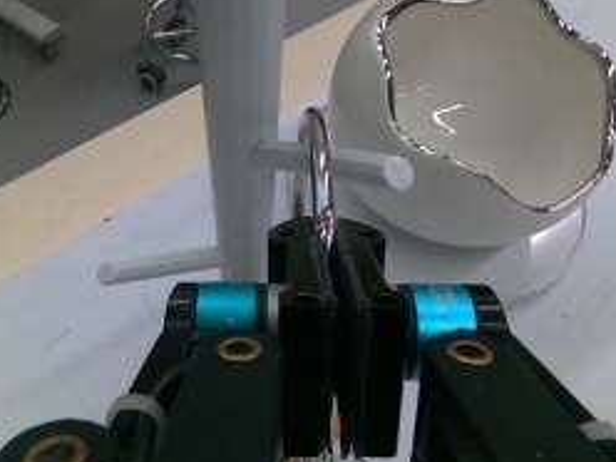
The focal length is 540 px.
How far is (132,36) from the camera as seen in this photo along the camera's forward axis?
1.450 metres

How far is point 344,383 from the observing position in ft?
0.286

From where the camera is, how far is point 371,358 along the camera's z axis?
8.1cm

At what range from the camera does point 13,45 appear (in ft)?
4.557

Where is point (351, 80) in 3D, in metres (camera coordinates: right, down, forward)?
(0.018, -0.065, 0.238)

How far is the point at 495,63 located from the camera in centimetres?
29.2

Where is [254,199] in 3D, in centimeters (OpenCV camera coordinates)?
(-1.7, -0.9, 16.5)

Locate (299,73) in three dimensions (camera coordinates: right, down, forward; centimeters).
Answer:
(-0.7, -11.8, 40.8)

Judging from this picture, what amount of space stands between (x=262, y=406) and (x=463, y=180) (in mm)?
173

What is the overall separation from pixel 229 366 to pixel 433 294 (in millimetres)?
36

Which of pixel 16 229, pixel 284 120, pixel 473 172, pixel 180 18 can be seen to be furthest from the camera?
pixel 180 18

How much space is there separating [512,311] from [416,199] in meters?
0.096

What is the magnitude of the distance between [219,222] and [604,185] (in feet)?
0.885

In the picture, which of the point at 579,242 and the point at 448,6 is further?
the point at 579,242

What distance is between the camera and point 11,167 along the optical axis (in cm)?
115.9

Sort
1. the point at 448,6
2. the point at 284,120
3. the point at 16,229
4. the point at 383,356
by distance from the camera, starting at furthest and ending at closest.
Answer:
the point at 284,120 > the point at 16,229 > the point at 448,6 > the point at 383,356

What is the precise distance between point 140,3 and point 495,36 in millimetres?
1489

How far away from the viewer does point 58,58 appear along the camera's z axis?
137.4 cm

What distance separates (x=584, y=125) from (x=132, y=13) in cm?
149.9

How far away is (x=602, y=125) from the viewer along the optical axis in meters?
0.267

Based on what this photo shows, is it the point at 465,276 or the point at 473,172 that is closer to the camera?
the point at 473,172

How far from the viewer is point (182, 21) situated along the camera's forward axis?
1.440 metres

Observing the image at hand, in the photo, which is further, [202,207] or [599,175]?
[202,207]
